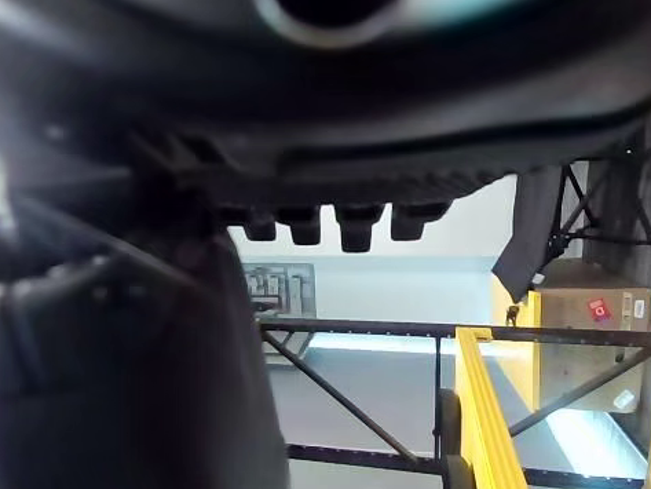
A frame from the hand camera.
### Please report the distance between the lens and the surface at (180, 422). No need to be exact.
6 cm

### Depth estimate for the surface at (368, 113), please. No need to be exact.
6 cm

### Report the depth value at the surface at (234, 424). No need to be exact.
6 cm

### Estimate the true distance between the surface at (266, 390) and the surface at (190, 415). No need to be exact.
2 cm

